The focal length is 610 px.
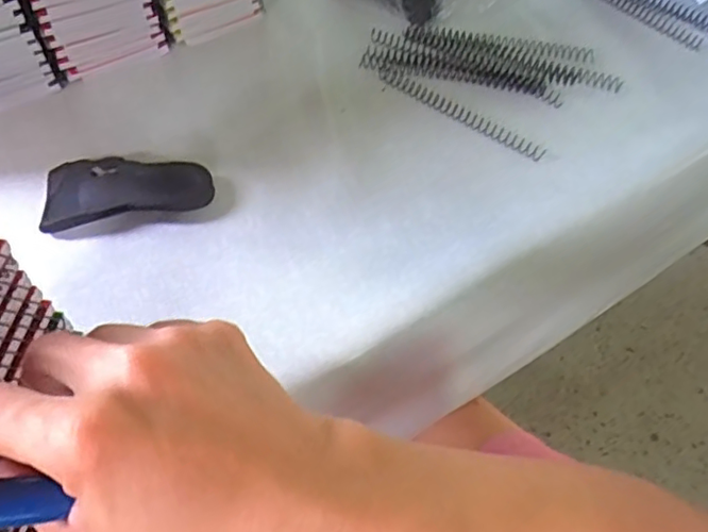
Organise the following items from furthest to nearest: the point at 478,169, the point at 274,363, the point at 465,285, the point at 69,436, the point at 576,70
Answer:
1. the point at 576,70
2. the point at 478,169
3. the point at 465,285
4. the point at 274,363
5. the point at 69,436

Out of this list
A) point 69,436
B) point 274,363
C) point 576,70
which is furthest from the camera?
point 576,70

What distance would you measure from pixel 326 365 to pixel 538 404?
3.058 ft

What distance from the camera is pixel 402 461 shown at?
212 mm

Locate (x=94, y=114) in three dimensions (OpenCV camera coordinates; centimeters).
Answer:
(-21.3, -12.4, 49.7)

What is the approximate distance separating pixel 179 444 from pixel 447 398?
1.171 feet

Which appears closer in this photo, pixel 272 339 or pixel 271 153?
pixel 272 339

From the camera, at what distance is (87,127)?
1.605 feet

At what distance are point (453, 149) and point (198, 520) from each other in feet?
1.23

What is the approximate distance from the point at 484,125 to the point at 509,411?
83.1 centimetres

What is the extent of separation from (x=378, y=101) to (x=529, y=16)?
0.18m

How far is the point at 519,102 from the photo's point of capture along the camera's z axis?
0.52 meters

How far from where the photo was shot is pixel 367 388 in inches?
15.69

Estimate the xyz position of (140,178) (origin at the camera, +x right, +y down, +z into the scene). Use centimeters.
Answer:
(-15.7, -6.5, 44.9)

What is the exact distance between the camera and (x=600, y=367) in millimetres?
1261

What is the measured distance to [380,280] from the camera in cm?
41.8

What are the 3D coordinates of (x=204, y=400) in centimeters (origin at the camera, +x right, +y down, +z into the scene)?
(-4.6, 4.1, 18.6)

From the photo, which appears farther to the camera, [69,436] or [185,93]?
[185,93]

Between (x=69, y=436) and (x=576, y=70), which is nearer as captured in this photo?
(x=69, y=436)

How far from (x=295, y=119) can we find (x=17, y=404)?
1.229ft

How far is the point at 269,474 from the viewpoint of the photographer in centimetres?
18.6

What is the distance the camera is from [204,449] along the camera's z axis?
7.01 inches

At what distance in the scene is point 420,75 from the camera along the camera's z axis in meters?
0.53
